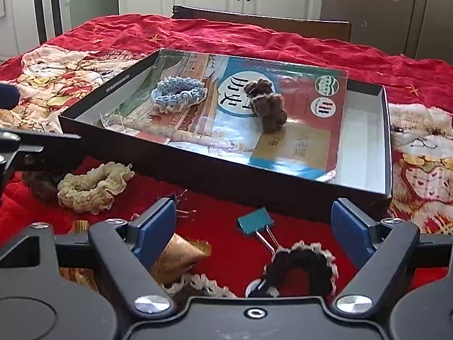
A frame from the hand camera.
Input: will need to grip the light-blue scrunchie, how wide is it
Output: 66 mm wide.
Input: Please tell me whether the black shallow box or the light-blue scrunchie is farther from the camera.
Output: Looks like the light-blue scrunchie.
